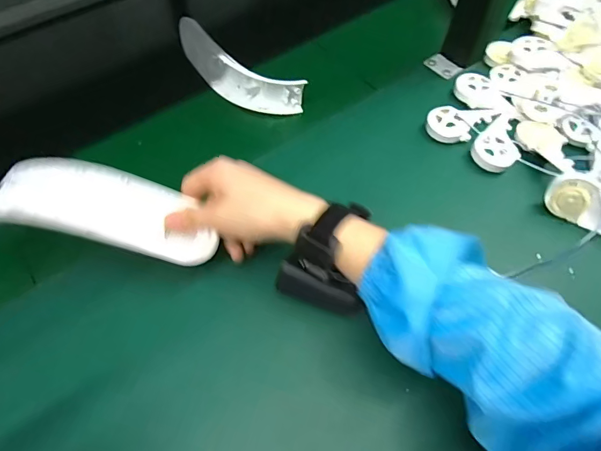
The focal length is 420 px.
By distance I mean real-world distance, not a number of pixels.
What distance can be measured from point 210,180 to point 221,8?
1.24m

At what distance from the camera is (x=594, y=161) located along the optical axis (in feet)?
1.46

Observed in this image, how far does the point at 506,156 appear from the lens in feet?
1.44

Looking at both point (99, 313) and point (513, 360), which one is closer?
point (513, 360)

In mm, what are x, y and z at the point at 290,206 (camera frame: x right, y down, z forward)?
(-8, -14, 325)

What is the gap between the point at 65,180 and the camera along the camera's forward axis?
0.35 m

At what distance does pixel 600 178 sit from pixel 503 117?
0.12m

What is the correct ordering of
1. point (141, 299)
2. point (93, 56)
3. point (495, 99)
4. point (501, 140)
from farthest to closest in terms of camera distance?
1. point (93, 56)
2. point (495, 99)
3. point (501, 140)
4. point (141, 299)

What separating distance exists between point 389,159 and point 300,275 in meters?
0.20

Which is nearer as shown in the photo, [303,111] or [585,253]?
[585,253]

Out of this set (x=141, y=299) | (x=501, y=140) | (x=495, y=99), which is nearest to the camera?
(x=141, y=299)

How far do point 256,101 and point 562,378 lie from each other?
41.3 cm

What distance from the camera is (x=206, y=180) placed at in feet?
1.15

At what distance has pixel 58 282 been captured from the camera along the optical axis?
1.256 ft

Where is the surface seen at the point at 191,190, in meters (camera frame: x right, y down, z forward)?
(-0.094, -0.030, 0.361)

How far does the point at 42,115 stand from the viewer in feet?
3.39

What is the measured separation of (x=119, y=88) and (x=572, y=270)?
1.15m

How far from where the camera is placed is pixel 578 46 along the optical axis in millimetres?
497

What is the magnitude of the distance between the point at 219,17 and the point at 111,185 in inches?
48.04

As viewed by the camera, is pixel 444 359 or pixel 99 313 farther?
pixel 99 313

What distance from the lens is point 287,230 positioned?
0.32 meters

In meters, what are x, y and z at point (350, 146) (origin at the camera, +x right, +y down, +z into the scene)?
(0.059, -0.092, 0.493)

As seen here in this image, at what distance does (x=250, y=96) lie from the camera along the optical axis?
50.5cm
